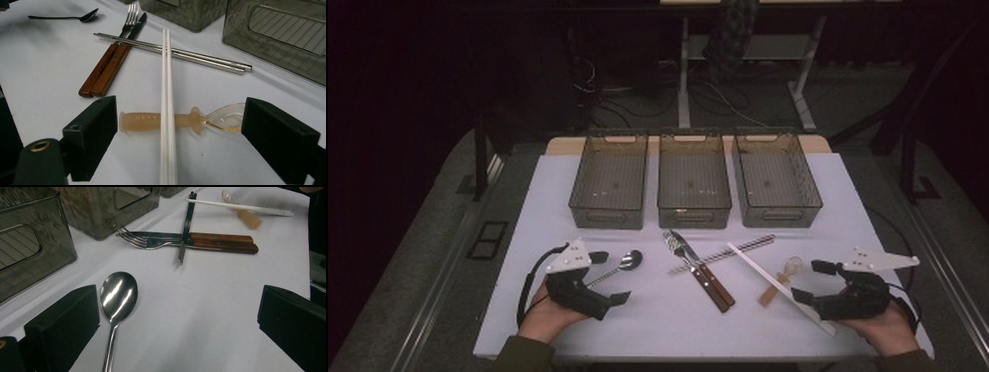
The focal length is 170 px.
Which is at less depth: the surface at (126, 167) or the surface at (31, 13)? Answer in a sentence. It looks like the surface at (126, 167) is nearer.
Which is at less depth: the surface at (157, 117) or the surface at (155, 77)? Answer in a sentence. It looks like the surface at (157, 117) is nearer.
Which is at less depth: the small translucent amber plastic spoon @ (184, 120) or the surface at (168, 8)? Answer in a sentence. It looks like the small translucent amber plastic spoon @ (184, 120) is nearer.
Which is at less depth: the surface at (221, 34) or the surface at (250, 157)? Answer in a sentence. It looks like the surface at (250, 157) is nearer.
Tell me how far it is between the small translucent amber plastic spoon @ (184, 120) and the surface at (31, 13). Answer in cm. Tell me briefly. About 45.6 centimetres.
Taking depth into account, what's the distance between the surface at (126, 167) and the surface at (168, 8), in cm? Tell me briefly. Close to 24.2 centimetres.
